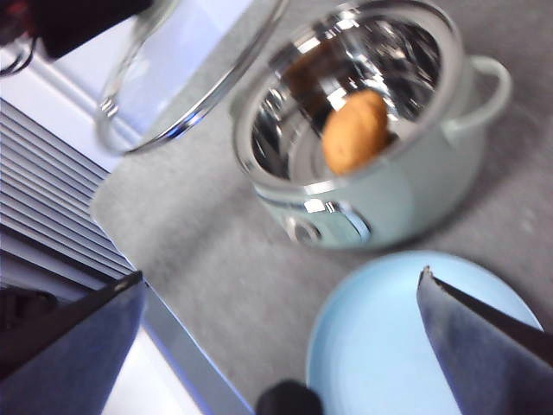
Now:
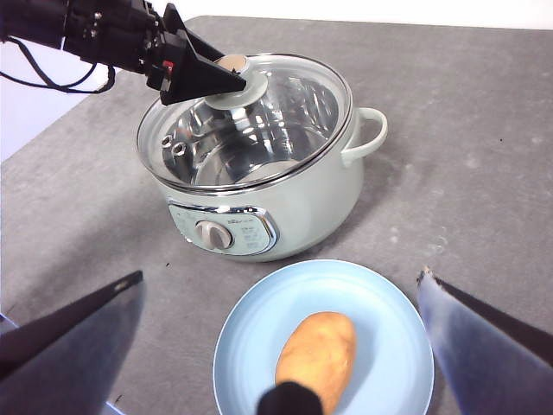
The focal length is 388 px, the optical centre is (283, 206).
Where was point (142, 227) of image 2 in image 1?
[249, 202]
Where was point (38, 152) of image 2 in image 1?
[167, 124]
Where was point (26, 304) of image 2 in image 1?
[161, 273]
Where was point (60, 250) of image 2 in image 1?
[185, 223]
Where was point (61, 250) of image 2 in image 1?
[186, 223]
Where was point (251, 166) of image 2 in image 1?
hidden
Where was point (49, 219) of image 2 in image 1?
[177, 192]
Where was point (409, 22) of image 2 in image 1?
out of view
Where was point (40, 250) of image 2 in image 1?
[170, 222]
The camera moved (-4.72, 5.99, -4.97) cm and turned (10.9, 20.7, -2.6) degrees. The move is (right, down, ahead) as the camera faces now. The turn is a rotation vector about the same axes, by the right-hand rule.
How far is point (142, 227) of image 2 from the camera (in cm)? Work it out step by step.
Same point in image 1: (249, 202)
Lens distortion: small
With the camera's turn undone = (249, 202) rotated by (-10.9, -20.7, 2.6) degrees = (92, 276)
Shift in x = 92 - 142 = -50 px
Pixels from centre = 92 - 283 = -191 px
Depth = (focal length * move right - pixels from centre * move ahead) / shift = (388 * (-4.72) - (-191) * (-4.97)) / (-50) = (-1831.36 - 949.27) / (-50) = -2780.63 / (-50) = 55.6 cm
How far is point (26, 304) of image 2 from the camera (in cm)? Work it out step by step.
Same point in image 1: (161, 273)
Lens distortion: small
With the camera's turn undone = (161, 273) rotated by (-10.9, -20.7, 2.6) degrees = (-43, 367)
Shift in x = -43 - 26 = -69 px
Pixels from centre = -43 - 283 = -326 px
Depth = (focal length * move right - pixels from centre * move ahead) / shift = (388 * (-4.72) - (-326) * (-4.97)) / (-69) = (-1831.36 - 1620.22) / (-69) = -3451.58 / (-69) = 50.0 cm
